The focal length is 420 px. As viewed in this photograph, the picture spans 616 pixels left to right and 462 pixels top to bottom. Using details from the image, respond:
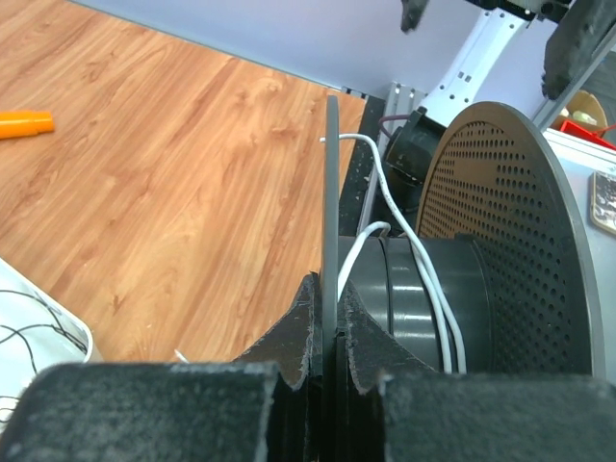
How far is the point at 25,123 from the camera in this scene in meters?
0.556

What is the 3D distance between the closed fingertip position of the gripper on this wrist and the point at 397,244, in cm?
3.6

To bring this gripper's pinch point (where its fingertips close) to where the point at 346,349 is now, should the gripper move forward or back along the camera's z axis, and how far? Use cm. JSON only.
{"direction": "back", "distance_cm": 6.5}

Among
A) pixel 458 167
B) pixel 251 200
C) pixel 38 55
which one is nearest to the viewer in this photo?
pixel 458 167

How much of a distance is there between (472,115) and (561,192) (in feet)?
0.247

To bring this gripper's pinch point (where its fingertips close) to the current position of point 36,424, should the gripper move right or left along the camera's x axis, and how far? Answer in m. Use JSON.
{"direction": "left", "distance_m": 0.029}

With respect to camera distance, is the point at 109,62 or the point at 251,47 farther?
the point at 251,47

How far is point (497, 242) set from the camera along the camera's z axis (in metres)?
0.140

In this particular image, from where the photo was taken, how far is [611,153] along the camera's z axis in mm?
833

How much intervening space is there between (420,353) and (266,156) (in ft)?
1.714

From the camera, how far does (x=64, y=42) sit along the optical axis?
2.303ft

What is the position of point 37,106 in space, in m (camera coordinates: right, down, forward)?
(-0.381, -0.176, 0.608)

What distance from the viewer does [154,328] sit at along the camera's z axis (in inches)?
17.81

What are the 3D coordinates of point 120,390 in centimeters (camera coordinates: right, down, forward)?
(-1.5, 1.3, 3.4)

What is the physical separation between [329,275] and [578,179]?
0.825 metres

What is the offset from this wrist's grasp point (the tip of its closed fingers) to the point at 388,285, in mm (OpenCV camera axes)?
(22, 2, 7)

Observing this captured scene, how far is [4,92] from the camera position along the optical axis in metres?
0.611

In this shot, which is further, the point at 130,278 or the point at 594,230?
the point at 594,230

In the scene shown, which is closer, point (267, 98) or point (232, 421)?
point (232, 421)

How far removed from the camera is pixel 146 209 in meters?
0.540

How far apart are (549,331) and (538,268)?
0.018m

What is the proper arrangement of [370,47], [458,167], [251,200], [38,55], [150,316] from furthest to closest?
[370,47] → [38,55] → [251,200] → [150,316] → [458,167]

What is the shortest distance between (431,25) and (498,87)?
0.172 meters

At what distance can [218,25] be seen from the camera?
2.712 ft

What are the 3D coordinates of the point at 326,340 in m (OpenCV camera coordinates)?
(0.004, 0.024, 0.090)

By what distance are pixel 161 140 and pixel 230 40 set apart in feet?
1.127

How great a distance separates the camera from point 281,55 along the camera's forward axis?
84.0 cm
